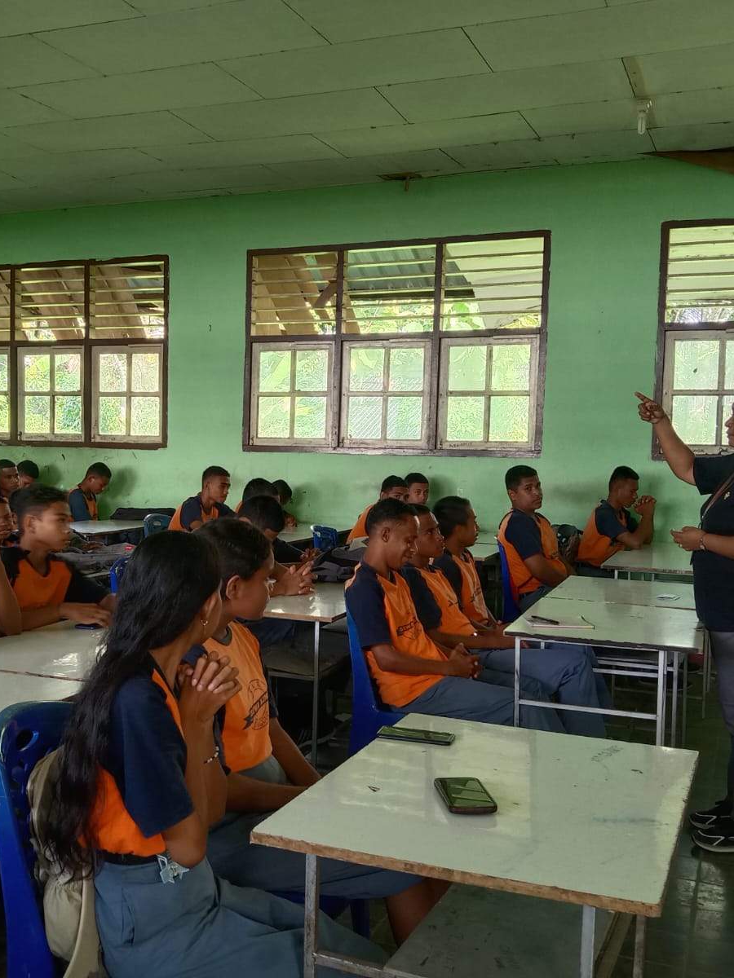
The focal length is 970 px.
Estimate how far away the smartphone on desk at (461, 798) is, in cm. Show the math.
Edges: (434, 780), (497, 810)
True size ≈ 12.4 cm
Size in pixels = √((497 - 434)² + (810 - 780)²) = 70 px
Distance from the camera = focal length × true size / size in pixels = 970 × 12.4 / 70 = 171.8 cm
